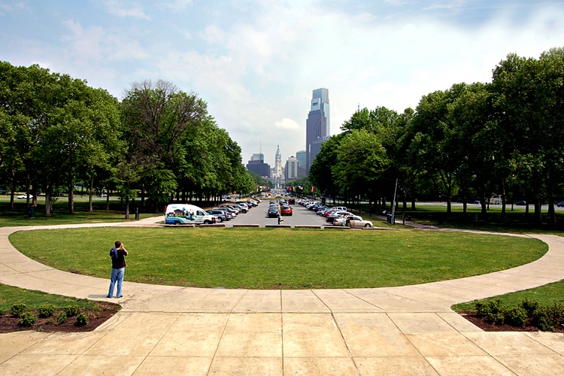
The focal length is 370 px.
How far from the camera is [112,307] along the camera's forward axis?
408 inches

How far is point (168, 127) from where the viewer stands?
50250 millimetres

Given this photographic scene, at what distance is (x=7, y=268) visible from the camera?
15.1 meters

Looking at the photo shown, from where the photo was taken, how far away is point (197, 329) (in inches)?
346

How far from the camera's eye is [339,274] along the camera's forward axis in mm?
14508

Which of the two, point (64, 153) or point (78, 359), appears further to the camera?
point (64, 153)

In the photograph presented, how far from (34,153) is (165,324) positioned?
119 ft

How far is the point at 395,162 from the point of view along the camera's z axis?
5484 centimetres

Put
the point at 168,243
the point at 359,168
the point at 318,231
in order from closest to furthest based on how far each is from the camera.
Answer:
the point at 168,243
the point at 318,231
the point at 359,168

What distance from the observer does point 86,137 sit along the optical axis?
38250mm

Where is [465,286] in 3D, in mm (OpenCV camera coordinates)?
(6425, 3443, 12984)

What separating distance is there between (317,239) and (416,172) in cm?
3675

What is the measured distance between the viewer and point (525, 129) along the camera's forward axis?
1421 inches

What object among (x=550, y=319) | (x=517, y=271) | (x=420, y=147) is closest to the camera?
(x=550, y=319)

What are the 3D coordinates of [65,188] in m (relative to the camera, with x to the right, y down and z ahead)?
(-41.88, 0.07, 71.69)

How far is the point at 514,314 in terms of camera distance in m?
9.13

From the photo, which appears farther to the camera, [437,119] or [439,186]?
[439,186]

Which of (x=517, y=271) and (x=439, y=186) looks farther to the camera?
(x=439, y=186)

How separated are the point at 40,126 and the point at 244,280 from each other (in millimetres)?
36868

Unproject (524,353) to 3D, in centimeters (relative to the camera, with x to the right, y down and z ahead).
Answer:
(498, 339, 760)

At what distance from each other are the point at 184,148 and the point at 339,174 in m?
27.6

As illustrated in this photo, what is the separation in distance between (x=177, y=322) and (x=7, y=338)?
11.8ft

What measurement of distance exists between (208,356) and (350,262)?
35.0 feet
